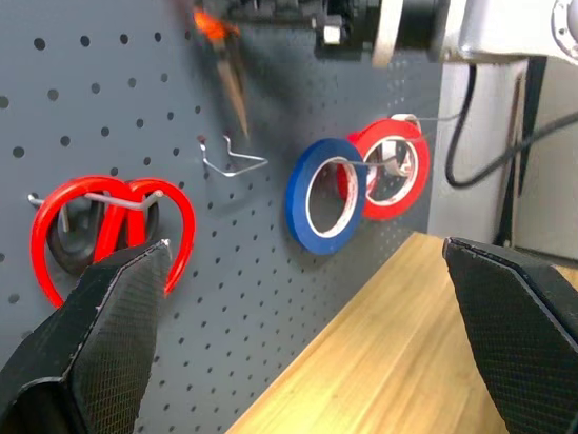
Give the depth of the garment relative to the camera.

I don't see the garment anywhere in the frame.

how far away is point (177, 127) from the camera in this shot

0.276 metres

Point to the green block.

The camera can't see the green block from here.

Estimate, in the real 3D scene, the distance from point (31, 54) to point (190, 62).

0.100 metres

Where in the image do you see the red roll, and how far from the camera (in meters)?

(391, 168), 0.519 metres

